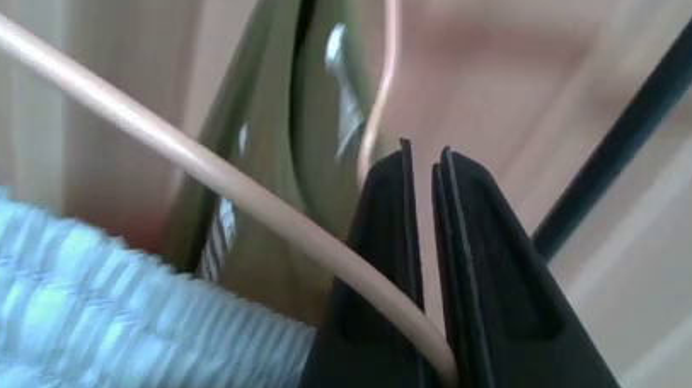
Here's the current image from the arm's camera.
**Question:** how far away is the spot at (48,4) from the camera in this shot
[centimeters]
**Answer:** Maybe 47.4 cm.

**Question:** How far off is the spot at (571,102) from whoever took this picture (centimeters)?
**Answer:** Depth: 47.4 cm.

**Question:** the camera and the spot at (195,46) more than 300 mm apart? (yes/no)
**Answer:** yes

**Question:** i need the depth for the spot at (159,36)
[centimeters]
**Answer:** It's about 49.6 cm away.

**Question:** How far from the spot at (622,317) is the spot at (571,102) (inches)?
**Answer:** My estimate is 13.9 in.

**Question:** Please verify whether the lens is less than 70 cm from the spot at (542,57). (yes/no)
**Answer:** yes

